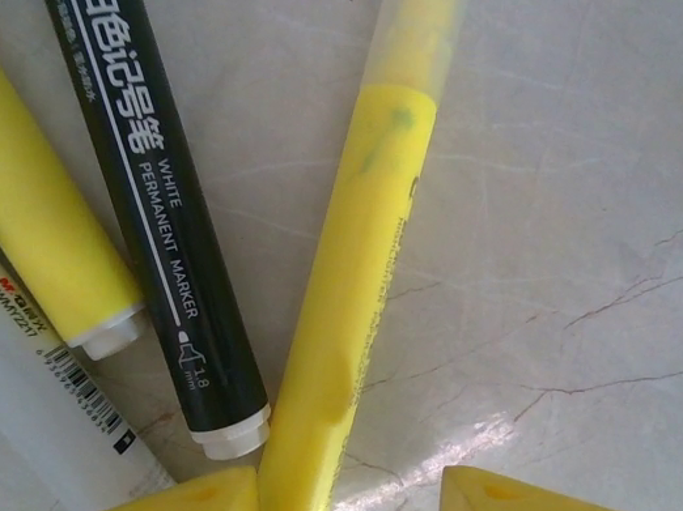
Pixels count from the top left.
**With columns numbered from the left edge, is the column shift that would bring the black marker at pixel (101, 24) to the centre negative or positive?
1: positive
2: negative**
1

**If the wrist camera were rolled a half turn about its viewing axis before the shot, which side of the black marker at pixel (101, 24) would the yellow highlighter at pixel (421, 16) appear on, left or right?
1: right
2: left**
2

